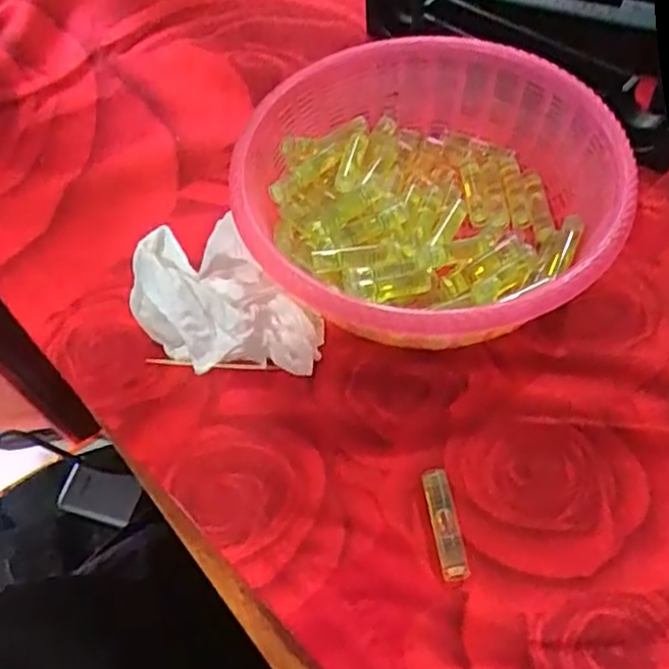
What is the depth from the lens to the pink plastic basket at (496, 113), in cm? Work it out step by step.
Edges: (228, 192), (637, 192)
True size across the view: about 18.8 cm
Size in pixels = 637 - 228 = 409 px
Focal length: about 710 px
Distance = focal length * true size / size in pixels = 710 * 18.8 / 409 = 32.6 cm
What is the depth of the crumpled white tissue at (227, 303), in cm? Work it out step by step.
Edges: (132, 317), (320, 317)
True size across the view: about 7.8 cm
Size in pixels = 320 - 132 = 188 px
Distance = focal length * true size / size in pixels = 710 * 7.8 / 188 = 29.5 cm
